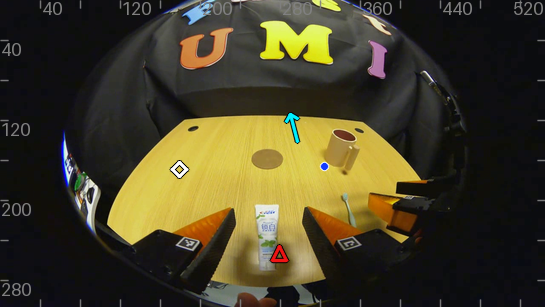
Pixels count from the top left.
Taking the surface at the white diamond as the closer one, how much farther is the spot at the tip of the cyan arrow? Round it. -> Depth difference is 17 inches.
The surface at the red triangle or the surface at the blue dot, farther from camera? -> The surface at the blue dot is deeper.
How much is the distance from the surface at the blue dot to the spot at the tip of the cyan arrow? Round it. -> Roughly 20 inches.
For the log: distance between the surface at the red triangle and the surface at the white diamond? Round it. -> Just about 14 inches.
